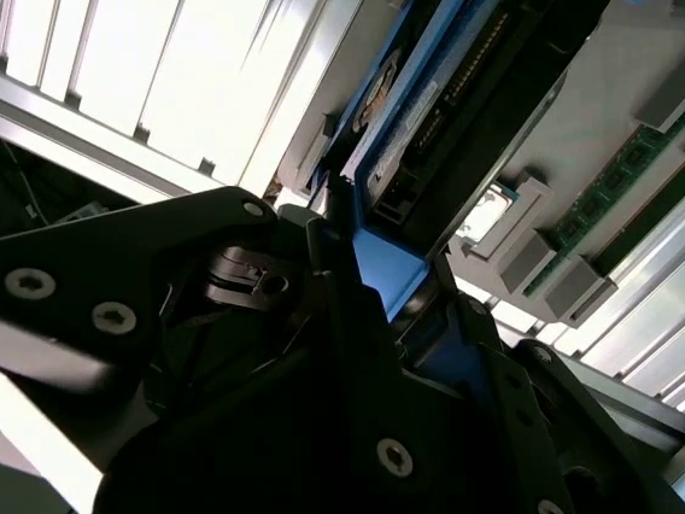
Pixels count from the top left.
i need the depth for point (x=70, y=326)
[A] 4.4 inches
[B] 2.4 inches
B

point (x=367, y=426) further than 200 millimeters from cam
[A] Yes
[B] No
B

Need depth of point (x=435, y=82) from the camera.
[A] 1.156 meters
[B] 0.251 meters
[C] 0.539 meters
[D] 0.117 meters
D

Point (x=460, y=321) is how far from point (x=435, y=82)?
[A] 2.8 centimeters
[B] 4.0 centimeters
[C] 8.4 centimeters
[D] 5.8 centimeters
D

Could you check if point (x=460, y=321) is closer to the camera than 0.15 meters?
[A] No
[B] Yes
B

